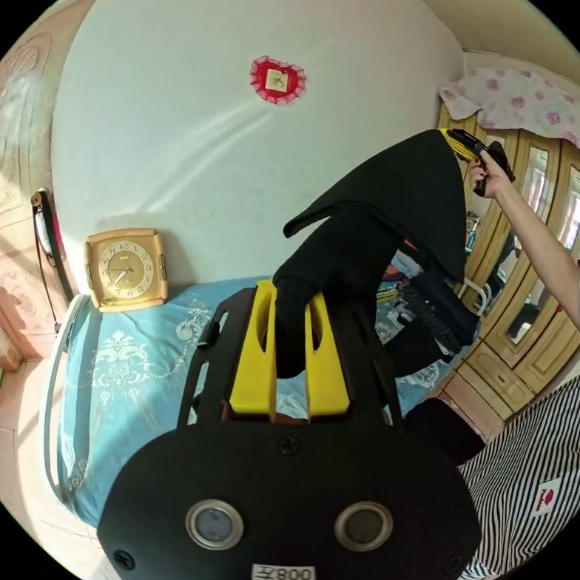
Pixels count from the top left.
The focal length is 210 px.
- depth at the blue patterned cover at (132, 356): 79.9cm
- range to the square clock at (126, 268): 96.1cm
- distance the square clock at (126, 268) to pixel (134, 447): 91.3cm
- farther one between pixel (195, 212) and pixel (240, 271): pixel (240, 271)
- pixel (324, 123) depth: 103.5cm
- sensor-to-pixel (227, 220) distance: 117.7cm
